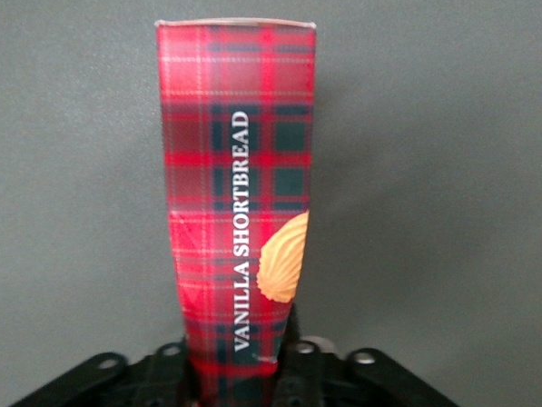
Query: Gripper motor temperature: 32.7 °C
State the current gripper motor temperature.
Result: The gripper motor temperature is 32.7 °C.
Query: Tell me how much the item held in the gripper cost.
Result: I can't tell its price from the photo.
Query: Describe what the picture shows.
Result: A red tartan box of vanilla shortbread stands upright between black gripper fingers against a plain grey background.
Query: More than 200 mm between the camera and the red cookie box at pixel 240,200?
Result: no
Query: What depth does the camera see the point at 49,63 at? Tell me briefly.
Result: 177 mm, roughly.
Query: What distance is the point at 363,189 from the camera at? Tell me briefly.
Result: About 201 mm.
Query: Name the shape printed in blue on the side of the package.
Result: The printed shape is golden, not blue; it's a shell-like biscuit.
